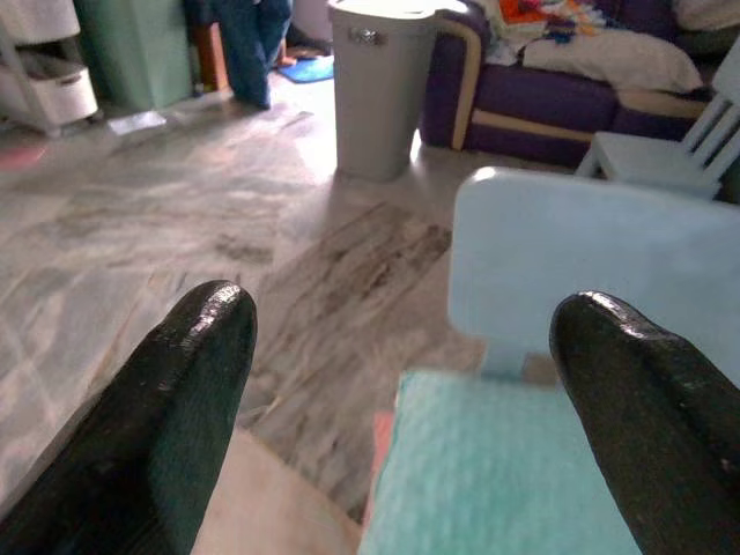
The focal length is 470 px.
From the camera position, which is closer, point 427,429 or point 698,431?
point 698,431

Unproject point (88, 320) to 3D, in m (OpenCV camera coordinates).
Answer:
(-0.679, 0.095, 1.103)

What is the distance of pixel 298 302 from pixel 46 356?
568 millimetres

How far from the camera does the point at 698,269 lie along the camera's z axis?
449mm

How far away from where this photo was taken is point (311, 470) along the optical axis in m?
0.882

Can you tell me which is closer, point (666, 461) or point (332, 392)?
point (666, 461)

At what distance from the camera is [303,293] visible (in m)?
1.222

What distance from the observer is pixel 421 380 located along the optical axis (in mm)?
519

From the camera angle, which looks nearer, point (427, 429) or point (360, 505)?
point (427, 429)

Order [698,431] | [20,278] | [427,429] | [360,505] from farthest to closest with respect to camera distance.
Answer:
[20,278]
[360,505]
[427,429]
[698,431]

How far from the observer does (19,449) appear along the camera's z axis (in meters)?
0.871

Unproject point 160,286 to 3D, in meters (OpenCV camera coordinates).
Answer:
(-0.555, 0.014, 1.207)

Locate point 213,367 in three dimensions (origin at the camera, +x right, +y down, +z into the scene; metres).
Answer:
(-0.027, 0.014, 0.078)

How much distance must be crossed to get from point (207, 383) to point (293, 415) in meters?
0.933

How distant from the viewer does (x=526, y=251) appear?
47.5 centimetres

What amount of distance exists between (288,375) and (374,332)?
0.767ft

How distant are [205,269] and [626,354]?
1.288 metres

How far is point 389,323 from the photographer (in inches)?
45.94

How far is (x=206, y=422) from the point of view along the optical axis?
75 millimetres

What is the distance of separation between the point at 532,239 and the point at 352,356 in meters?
0.681

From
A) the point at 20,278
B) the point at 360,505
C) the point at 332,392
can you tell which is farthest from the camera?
the point at 20,278

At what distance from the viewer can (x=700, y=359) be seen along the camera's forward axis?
2.83 inches

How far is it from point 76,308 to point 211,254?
1.146ft
